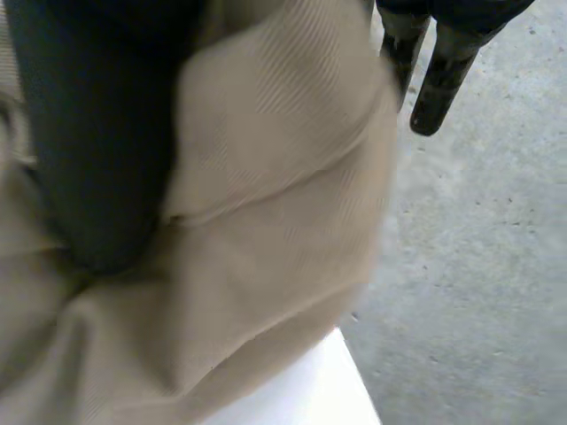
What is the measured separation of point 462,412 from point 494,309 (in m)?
0.204

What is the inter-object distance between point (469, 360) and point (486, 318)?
82 millimetres

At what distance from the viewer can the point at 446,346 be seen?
0.573 metres

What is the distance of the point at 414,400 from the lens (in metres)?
0.596

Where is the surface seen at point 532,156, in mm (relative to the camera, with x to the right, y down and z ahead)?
(366, -78, 503)

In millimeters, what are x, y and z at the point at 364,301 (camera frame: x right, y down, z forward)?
(130, 142, 540)

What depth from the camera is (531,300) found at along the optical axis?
1.849 ft

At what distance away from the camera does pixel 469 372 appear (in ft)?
1.937

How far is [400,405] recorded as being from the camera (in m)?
0.598

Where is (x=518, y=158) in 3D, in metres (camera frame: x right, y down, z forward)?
(0.346, -0.075, 0.502)

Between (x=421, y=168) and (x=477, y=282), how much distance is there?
0.214 m

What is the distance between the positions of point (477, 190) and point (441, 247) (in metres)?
0.098

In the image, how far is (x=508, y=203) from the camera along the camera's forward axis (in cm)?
51.8

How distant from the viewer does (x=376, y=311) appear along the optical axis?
21.50 inches

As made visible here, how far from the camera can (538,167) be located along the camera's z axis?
50.8 centimetres

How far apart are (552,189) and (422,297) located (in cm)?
25.3

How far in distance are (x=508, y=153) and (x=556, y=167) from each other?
83 mm

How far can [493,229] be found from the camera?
527mm
